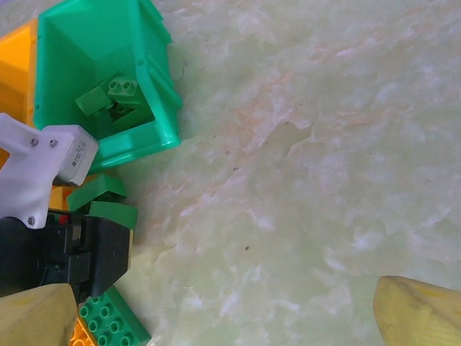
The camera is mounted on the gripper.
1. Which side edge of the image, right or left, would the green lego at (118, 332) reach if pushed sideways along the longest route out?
right
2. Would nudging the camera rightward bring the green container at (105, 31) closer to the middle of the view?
no
